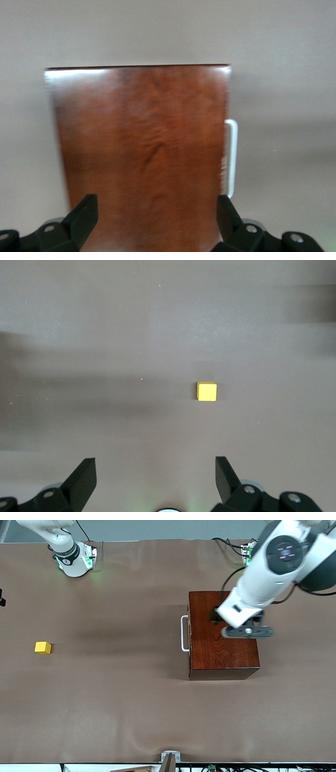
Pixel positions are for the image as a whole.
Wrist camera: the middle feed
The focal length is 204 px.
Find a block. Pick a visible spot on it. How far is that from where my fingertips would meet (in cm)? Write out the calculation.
Where the fingertips would meet: at (155, 460), depth ≈ 16.4 cm
Block: at (207, 391), depth ≈ 57.4 cm
Forward = object depth - fingertip depth = 57.4 - 16.4 = 41.0 cm
Right of the fingertips ≈ 11.7 cm
Down from the fingertips ≈ -4.8 cm
Total distance = sqrt(forward^2 + right^2 + down^2) = sqrt(41.0^2 + 11.7^2 + (-4.8)^2) = 42.9 cm
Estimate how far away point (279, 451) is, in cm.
65.1
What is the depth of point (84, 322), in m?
0.598
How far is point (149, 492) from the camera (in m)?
0.700
